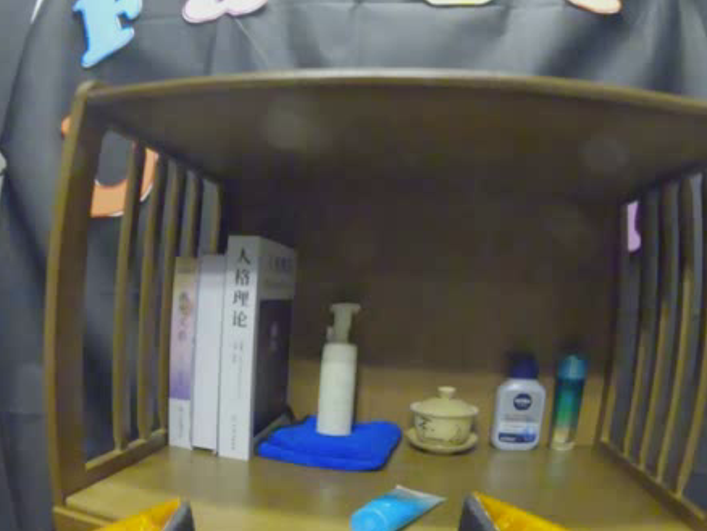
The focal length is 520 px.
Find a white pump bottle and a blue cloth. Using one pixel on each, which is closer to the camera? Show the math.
White pump bottle: pixel (338, 357), depth ≈ 63.0 cm
Blue cloth: pixel (359, 451), depth ≈ 54.0 cm
Compare the depths: 54.0 < 63.0
Closer to the camera: blue cloth
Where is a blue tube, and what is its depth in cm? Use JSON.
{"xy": [388, 510], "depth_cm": 36.1}
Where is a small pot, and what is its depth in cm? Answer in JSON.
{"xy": [444, 418], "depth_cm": 57.4}
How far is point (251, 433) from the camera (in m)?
0.538
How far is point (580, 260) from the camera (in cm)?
61.6
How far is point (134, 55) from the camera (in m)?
1.034
